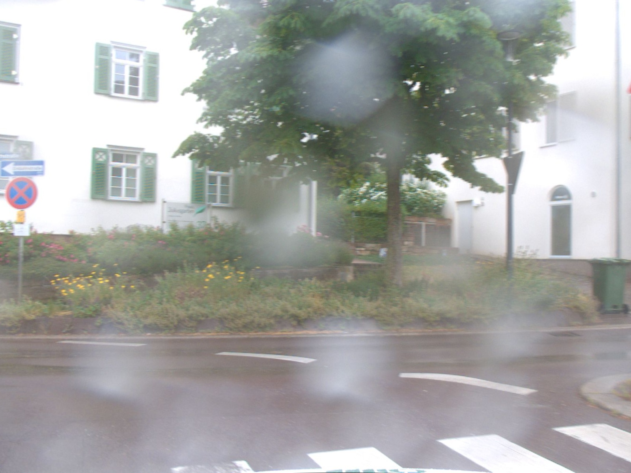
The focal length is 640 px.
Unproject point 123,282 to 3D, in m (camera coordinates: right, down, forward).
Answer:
(-4.38, 1.00, 14.78)

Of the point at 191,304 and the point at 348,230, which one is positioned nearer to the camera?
the point at 191,304

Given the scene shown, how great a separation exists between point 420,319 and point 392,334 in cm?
64

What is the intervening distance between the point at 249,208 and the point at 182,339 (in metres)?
8.72

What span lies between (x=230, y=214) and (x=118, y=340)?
8406 millimetres

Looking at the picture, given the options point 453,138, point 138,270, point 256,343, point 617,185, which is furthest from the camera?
point 617,185

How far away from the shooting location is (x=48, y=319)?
37.2 feet

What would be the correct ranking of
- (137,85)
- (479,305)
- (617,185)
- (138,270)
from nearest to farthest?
(479,305), (138,270), (617,185), (137,85)

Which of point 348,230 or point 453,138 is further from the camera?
point 348,230

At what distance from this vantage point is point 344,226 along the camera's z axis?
74.9 feet

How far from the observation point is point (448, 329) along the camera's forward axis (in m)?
11.1

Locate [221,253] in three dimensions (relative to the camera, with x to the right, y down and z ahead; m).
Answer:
(-2.30, 0.40, 15.67)

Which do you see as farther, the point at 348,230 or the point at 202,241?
the point at 348,230

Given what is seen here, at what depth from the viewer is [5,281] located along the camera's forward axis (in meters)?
14.0

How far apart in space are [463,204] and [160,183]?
13.4 m

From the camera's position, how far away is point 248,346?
10.1 metres

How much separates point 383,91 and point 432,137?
251 centimetres

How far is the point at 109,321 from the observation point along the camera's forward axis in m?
11.1

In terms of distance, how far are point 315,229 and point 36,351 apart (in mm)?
11117

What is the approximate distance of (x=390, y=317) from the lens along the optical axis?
11025 mm

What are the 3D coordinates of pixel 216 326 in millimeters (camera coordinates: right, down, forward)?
(-1703, 1485, 11065)

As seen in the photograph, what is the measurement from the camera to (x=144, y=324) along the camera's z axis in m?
10.9

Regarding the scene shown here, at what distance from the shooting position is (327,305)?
11548 mm
